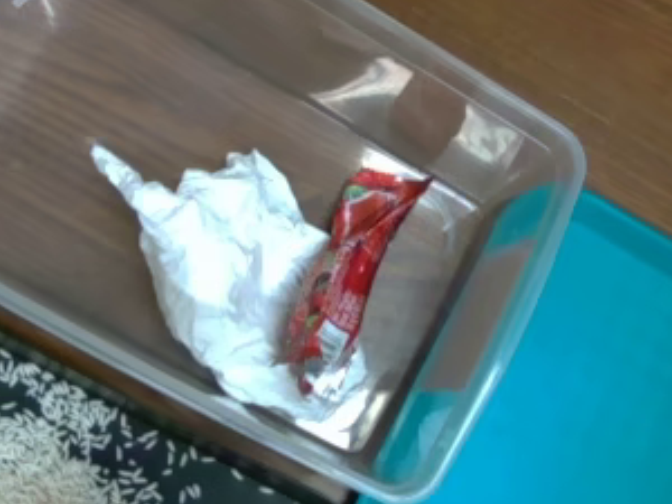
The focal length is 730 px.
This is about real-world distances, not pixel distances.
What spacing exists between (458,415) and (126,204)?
0.205 meters

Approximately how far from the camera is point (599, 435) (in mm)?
403

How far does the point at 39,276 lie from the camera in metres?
0.373

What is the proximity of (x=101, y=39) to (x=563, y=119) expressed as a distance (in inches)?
10.65

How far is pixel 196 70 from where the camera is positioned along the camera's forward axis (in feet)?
1.337

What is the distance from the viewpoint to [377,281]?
39.9cm

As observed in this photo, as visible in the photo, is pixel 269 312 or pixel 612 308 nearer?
pixel 269 312

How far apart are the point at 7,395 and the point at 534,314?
0.281 meters

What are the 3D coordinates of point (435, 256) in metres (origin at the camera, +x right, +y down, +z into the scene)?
(0.056, 0.003, 0.408)

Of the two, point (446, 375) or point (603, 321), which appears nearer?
point (446, 375)

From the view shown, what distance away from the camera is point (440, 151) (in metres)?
0.386

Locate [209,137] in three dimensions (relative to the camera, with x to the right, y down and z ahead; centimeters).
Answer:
(-6.8, -6.1, 40.1)

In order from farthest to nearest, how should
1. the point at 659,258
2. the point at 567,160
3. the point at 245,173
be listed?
the point at 659,258, the point at 245,173, the point at 567,160

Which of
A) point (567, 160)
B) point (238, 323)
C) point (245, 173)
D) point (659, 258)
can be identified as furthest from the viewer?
point (659, 258)

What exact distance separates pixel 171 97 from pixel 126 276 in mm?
101

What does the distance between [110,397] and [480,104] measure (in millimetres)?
228

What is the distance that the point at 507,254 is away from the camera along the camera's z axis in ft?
1.143

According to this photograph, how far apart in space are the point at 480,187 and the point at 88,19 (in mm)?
230

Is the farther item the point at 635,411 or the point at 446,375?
the point at 635,411

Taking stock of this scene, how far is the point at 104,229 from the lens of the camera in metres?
0.383

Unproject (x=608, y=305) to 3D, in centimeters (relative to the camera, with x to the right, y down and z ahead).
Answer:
(16.0, 3.2, 42.0)

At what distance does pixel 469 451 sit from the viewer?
1.276ft

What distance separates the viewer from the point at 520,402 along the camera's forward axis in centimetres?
39.9
